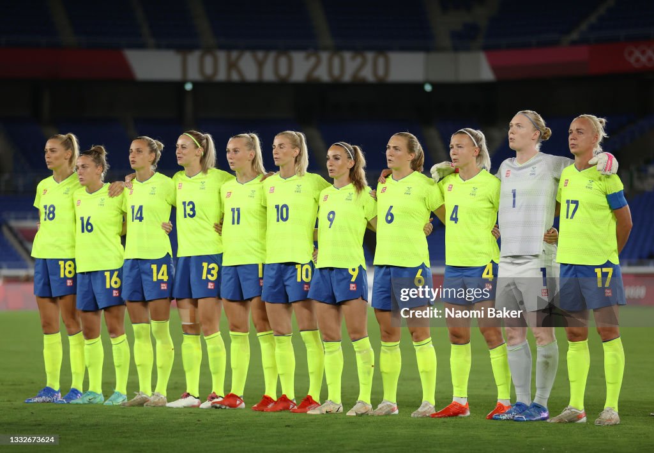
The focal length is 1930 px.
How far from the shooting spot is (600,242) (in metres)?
14.7

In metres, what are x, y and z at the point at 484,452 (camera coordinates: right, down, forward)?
(1.01, 1.45, 12.40)

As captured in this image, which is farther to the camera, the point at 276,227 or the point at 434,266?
the point at 434,266

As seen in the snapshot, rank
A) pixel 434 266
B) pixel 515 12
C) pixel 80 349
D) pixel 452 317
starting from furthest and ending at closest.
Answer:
pixel 515 12, pixel 434 266, pixel 80 349, pixel 452 317

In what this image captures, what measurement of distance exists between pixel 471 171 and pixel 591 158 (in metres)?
1.19

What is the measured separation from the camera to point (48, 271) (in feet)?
59.7

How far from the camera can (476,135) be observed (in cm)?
1576

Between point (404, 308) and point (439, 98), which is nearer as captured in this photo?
point (404, 308)

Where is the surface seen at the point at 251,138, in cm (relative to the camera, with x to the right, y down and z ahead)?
(-68, -79, 1737)

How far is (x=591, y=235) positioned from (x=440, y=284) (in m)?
31.2

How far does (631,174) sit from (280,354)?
148ft

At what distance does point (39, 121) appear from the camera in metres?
66.6

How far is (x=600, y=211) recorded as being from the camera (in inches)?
579

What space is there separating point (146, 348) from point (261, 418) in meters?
2.35

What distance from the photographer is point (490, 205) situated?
51.1 feet

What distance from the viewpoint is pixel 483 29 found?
68250 mm

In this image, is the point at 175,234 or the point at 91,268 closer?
the point at 91,268

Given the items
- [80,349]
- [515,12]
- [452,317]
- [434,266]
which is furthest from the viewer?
[515,12]

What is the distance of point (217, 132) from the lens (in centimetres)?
6806

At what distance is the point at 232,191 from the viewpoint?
56.3ft

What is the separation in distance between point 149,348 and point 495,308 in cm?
378

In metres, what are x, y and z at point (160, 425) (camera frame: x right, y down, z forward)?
(-1.27, 1.52, 14.77)

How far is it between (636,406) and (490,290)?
97.6 inches
